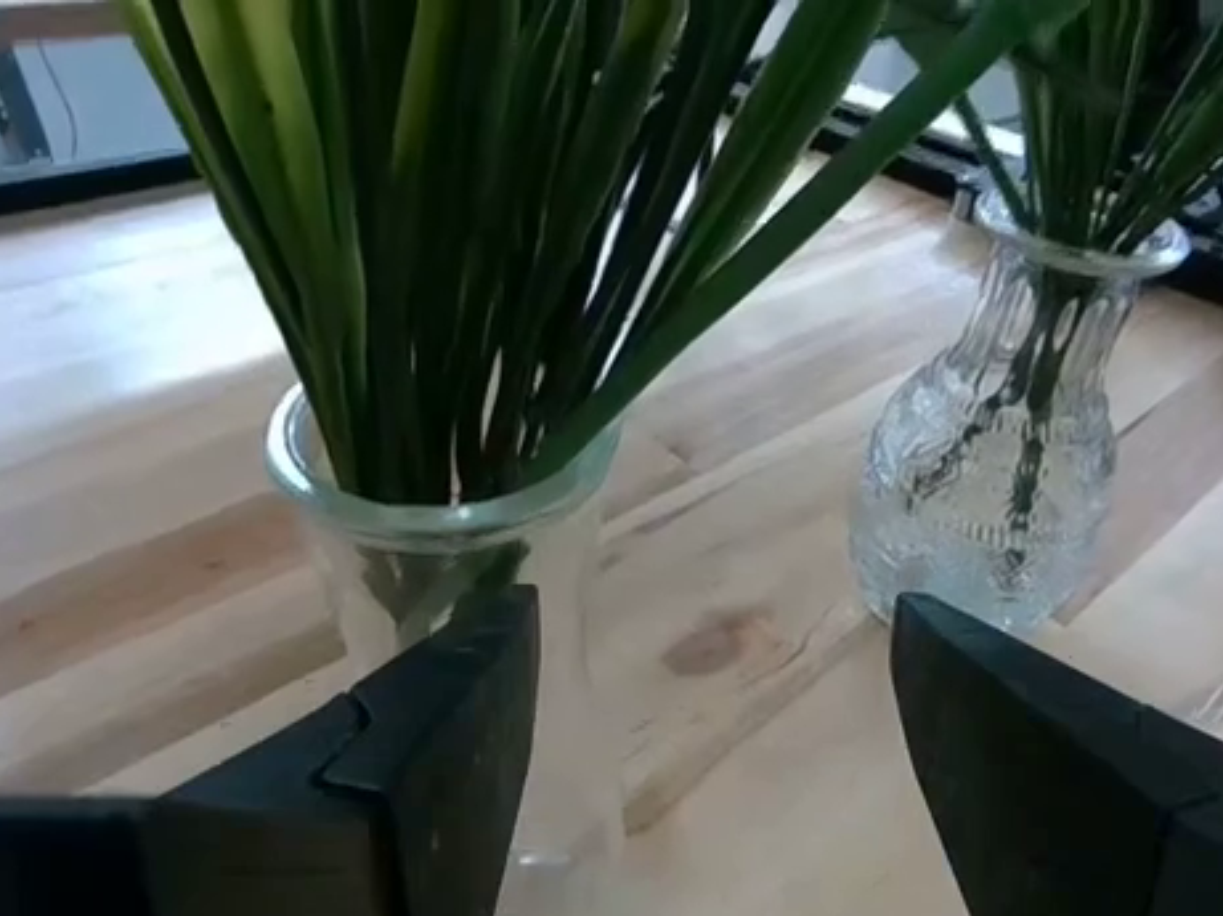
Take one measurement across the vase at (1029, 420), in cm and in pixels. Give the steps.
Actual size ≈ 6.1 cm
Opposite edges: (904, 382), (1114, 447)
Apparent size = √((1114 - 904)² + (447 - 382)²) = 220 px
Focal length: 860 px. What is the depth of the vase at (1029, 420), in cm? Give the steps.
Depth = focal length × actual size / apparent size = 860 × 6.1 / 220 = 23.8 cm
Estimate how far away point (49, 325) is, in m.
0.397
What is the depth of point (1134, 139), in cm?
19.0
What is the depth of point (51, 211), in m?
0.491
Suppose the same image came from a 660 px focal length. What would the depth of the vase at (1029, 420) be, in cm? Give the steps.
Depth = focal length × actual size / apparent size = 660 × 6.1 / 220 = 18.3 cm
